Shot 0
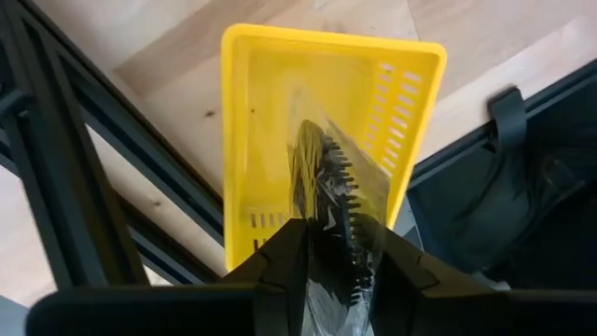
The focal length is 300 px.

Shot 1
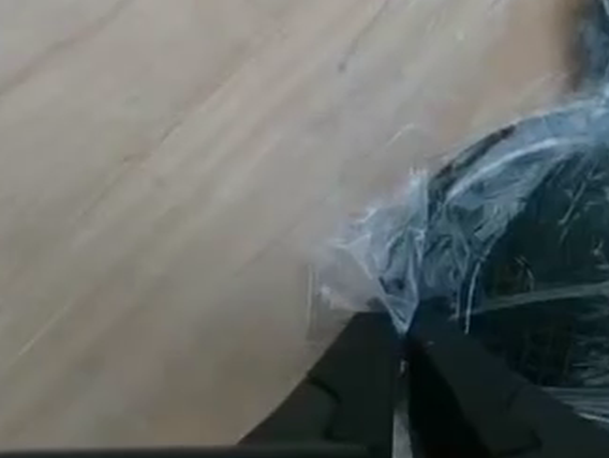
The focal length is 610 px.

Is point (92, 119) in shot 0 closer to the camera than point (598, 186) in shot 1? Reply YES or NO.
NO
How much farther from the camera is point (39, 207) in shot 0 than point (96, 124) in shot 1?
23 millimetres
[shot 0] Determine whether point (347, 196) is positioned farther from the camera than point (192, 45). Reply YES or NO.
NO
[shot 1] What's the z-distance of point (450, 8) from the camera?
121 millimetres
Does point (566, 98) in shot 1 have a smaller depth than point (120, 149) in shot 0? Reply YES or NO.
YES
